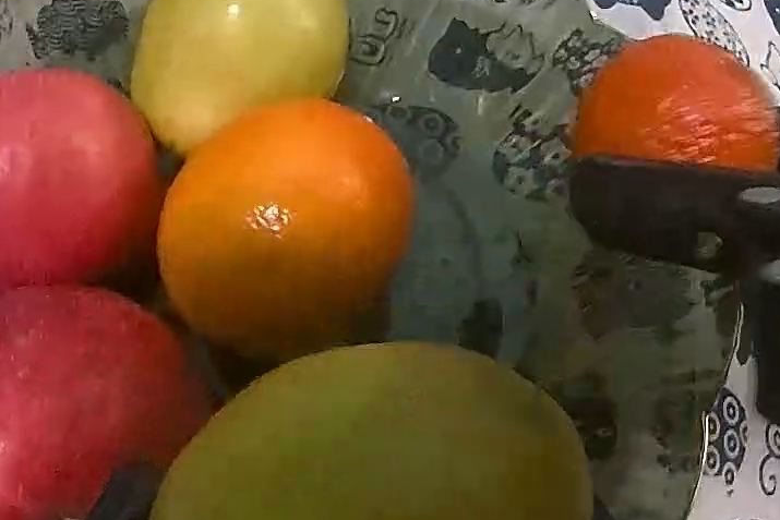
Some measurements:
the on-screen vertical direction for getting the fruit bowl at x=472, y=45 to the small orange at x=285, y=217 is down
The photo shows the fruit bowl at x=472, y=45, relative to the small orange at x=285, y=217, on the right.
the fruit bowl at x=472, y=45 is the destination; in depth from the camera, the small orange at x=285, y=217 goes farther
